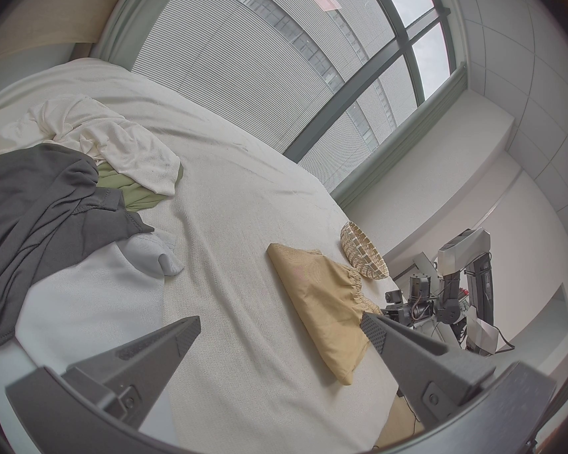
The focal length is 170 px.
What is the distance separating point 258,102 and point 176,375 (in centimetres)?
140.9

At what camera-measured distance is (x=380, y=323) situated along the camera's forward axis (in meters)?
0.073

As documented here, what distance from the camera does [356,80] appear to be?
3.639 ft

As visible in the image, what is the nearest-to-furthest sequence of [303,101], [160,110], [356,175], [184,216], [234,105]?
[184,216] < [160,110] < [234,105] < [303,101] < [356,175]

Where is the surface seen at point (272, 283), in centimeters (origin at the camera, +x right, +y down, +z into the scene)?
(-1.9, 9.7, 28.5)

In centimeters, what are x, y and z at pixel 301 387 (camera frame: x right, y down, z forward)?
(2.5, 21.3, 17.5)

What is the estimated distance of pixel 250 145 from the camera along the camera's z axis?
0.819 m

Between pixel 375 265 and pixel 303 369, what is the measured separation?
448 mm

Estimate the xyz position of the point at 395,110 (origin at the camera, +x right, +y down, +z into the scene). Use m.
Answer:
(1.188, -1.239, 1.425)

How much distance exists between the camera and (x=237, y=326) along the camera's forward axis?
7.44 inches

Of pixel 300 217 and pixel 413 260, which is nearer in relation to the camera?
pixel 300 217

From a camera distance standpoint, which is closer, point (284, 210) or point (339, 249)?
point (284, 210)

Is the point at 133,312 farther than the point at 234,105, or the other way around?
the point at 234,105

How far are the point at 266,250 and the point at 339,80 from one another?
1581mm

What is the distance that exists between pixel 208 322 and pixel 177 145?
1.309 feet

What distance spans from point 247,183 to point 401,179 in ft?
6.677

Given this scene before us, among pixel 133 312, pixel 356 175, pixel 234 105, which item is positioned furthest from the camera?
pixel 356 175

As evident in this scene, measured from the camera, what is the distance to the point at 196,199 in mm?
292

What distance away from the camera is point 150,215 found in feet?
0.666

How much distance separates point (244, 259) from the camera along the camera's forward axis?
27.9cm

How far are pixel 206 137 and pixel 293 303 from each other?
21.34 inches

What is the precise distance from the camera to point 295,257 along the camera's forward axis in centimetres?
32.6

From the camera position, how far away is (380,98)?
1.279 meters
